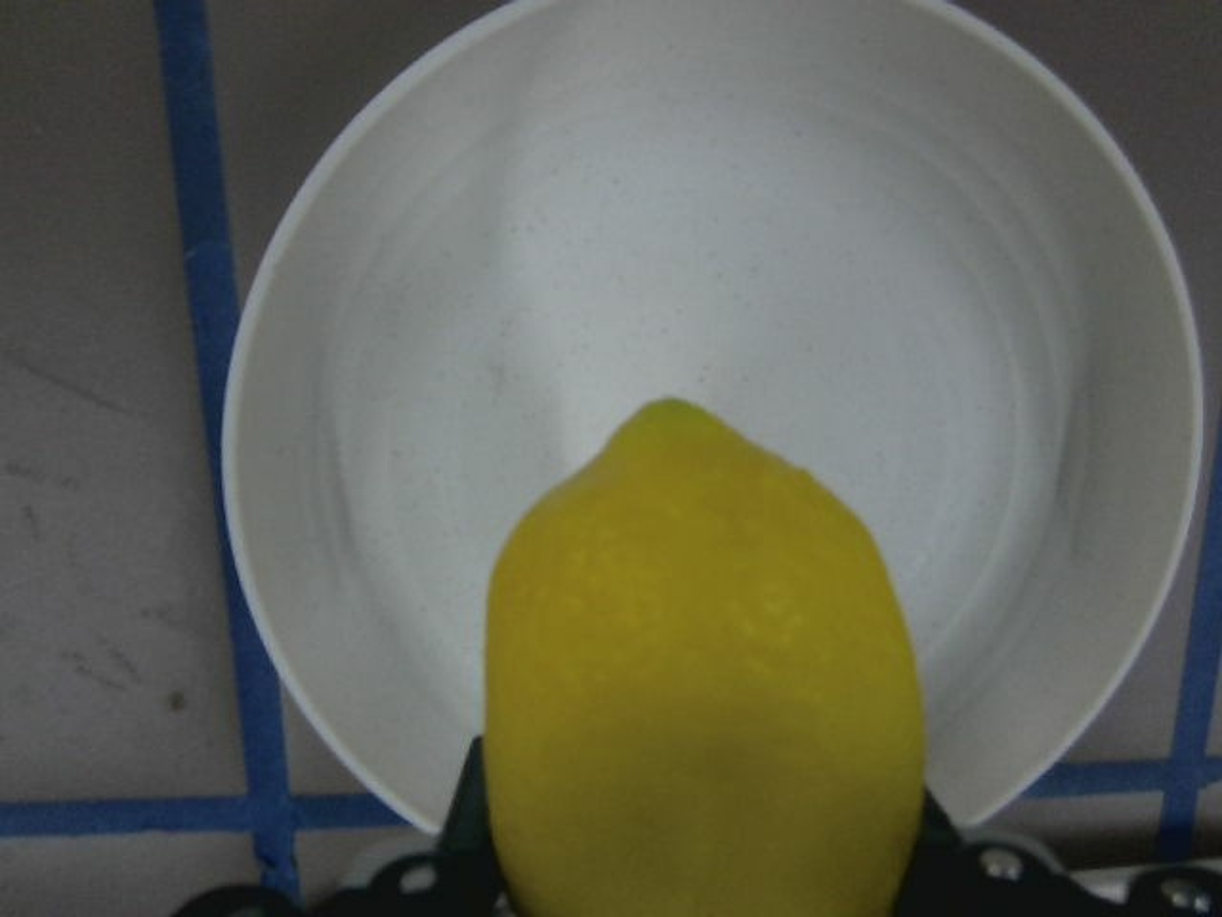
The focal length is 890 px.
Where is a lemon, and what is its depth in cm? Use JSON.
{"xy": [707, 736], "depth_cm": 11.1}
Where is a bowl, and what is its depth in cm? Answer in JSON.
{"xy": [837, 224], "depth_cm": 19.0}
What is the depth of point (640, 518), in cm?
11.8
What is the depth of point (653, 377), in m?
0.20
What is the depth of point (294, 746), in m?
0.21
